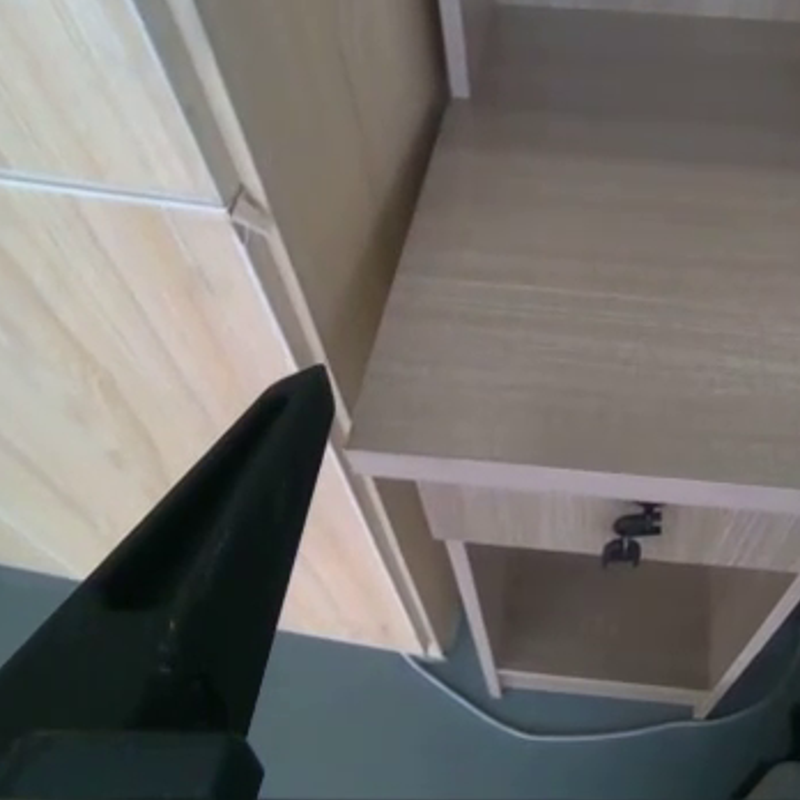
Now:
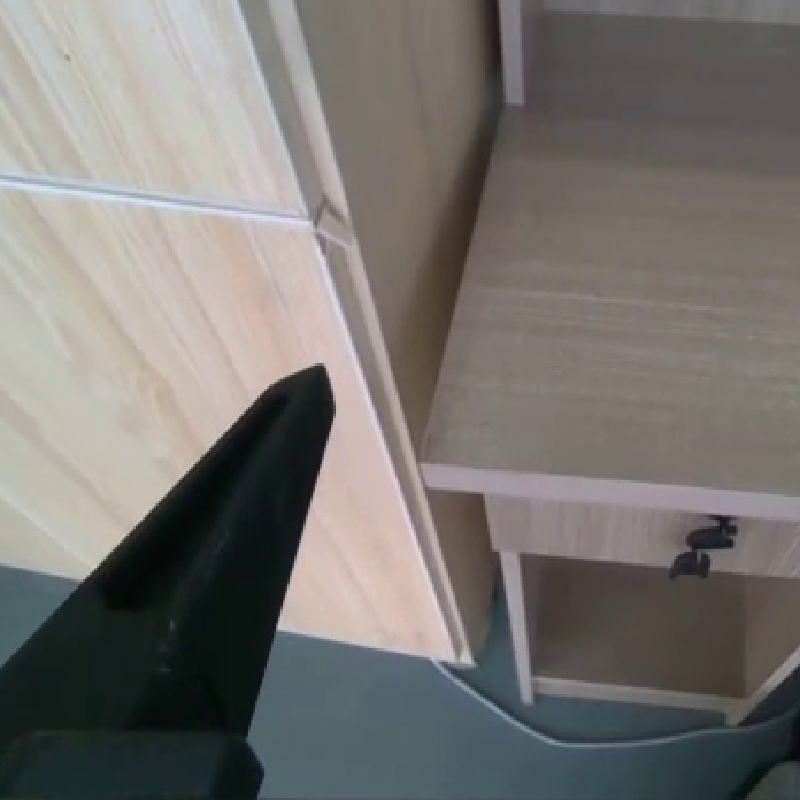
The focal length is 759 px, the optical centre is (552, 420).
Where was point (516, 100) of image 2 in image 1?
[461, 93]
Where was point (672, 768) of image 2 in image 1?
[638, 761]
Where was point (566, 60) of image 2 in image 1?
[516, 54]
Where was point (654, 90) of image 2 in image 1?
[600, 83]
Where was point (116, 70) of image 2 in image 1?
[19, 57]
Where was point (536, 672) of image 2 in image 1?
[501, 665]
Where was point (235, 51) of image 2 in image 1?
[132, 39]
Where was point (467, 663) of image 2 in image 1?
[436, 656]
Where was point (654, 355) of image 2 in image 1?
[583, 343]
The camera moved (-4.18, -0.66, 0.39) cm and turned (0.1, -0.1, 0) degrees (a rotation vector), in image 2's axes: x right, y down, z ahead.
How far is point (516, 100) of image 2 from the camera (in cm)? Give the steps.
Same point in image 1: (461, 93)
Lens distortion: small
With the camera's turn undone = (461, 93) rotated by (-0.1, 0.1, 0) degrees = (462, 95)
Shift in x = 462 - 516 = -54 px
Pixels from centre = 462 - 552 = -90 px
Depth = (focal length × move right - pixels from centre × move ahead) / shift = (759 × (-4.18) - (-90) × 0.39) / (-54) = (-3172.62 - (-35.1)) / (-54) = -3137.52 / (-54) = 58.1 cm
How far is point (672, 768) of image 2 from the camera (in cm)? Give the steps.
Same point in image 1: (638, 761)
Lens distortion: small
With the camera's turn undone = (638, 761) rotated by (-0.1, 0.1, 0) degrees = (639, 763)
Shift in x = 639 - 672 = -33 px
Pixels from centre = 639 - 552 = 87 px
Depth = (focal length × move right - pixels from centre × move ahead) / shift = (759 × (-4.18) - 87 × 0.39) / (-33) = (-3172.62 - 33.93) / (-33) = -3206.55 / (-33) = 97.2 cm
